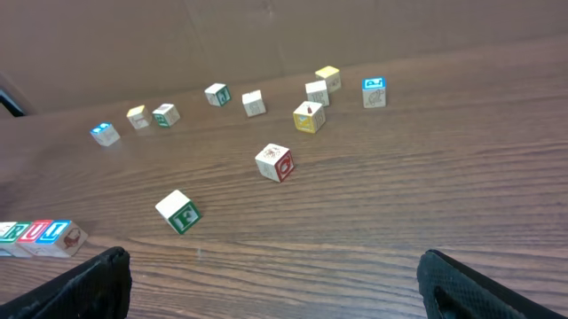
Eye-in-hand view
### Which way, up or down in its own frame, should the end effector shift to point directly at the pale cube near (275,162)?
To aim directly at the pale cube near (275,162), the end effector must shift, in its own frame, down.

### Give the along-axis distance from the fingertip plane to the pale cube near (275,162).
For the fingertips to be even with the pale cube near (275,162), the arm must advance 0.214 meters.

